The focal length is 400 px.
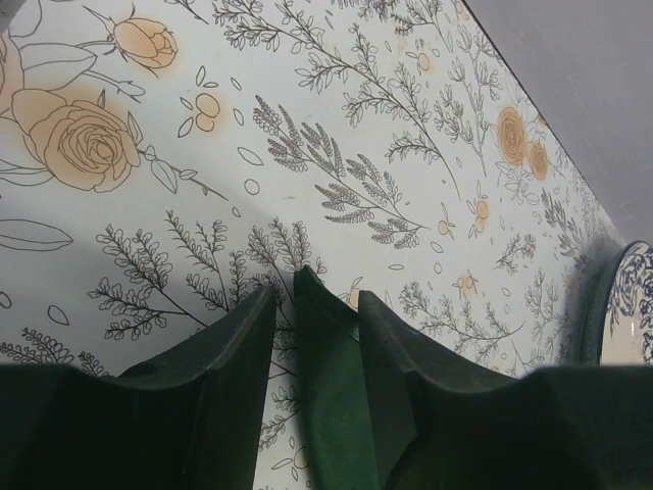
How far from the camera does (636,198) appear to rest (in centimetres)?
36.1

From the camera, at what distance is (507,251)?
26.2cm

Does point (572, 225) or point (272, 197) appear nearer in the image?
point (272, 197)

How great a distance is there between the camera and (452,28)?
22.9 centimetres

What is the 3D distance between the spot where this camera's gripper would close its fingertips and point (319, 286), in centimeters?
0.9

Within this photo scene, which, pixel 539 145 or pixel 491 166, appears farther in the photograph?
pixel 539 145

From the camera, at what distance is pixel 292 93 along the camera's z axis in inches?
6.34

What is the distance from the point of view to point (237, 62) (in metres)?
0.146

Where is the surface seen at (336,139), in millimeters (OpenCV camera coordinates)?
(8, -48, 174)

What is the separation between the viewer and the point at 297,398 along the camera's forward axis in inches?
6.31

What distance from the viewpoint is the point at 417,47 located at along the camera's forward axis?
8.22 inches

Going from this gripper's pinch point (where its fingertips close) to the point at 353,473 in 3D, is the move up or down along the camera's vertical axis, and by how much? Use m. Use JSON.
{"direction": "down", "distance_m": 0.077}

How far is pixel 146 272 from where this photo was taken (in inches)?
4.98

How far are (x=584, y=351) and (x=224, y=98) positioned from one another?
323 mm

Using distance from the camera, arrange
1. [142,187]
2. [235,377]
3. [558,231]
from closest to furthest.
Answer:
[235,377]
[142,187]
[558,231]

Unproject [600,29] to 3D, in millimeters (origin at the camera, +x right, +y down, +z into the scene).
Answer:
(169, -132, 237)

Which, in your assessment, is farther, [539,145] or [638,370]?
[539,145]

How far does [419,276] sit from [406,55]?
11.3 cm

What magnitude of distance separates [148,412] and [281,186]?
11.9 centimetres

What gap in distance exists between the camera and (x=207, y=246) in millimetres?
139

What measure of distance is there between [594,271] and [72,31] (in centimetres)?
40.6

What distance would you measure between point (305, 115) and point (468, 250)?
0.424ft

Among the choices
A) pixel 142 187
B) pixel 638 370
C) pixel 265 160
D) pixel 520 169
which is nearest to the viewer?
pixel 638 370

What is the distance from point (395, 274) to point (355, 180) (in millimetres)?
50

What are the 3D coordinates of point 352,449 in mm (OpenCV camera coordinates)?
(14, 84, 167)

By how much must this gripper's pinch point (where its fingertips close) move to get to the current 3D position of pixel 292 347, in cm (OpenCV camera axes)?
(-0.9, 2.1, 1.0)

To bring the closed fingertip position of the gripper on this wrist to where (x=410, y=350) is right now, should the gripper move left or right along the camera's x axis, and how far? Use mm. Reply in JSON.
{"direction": "right", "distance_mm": 21}
